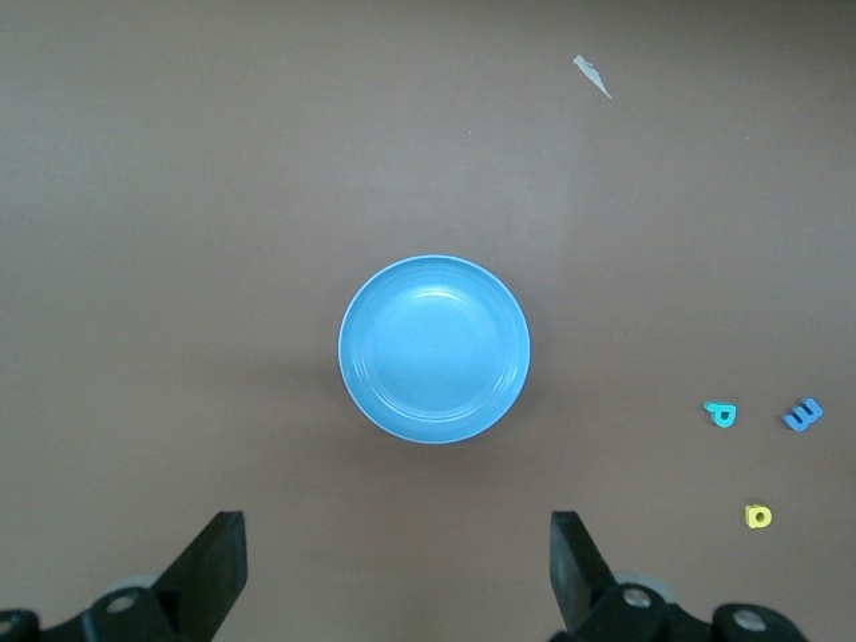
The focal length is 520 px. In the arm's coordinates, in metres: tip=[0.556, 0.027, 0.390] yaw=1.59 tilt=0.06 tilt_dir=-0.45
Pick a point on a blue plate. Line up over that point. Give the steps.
Blue plate: pixel (435, 333)
Going straight down, the gripper lands at: (432, 333)
Offset right in the picture ~ 0.003 m
Offset up in the picture ~ 0.000 m
Picture right, in the arm's axes = (cos(yaw), sin(yaw)) = (cos(1.59), sin(1.59)) = (-0.019, 1.000)
Picture up, in the arm's axes = (-sin(yaw), cos(yaw)) = (-1.000, -0.019)
Move = offset right * picture right + offset up * picture up = 0.003 * (-0.019, 1.000) + 0.000 * (-1.000, -0.019) = (0.000, 0.003) m
Target = tip + move = (0.556, 0.027) + (0.000, 0.003) = (0.556, 0.030) m
Length of the move = sqrt(0.000**2 + 0.003**2) = 0.003 m
Lined up before moving (within 0.02 m)? 0.003 < 0.02, so yes
